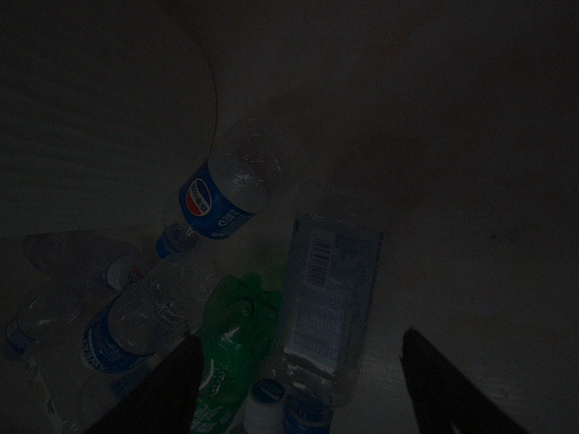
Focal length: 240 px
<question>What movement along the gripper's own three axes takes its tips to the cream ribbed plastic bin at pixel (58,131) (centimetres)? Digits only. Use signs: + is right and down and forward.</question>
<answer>[-13.9, -6.0, 8.5]</answer>
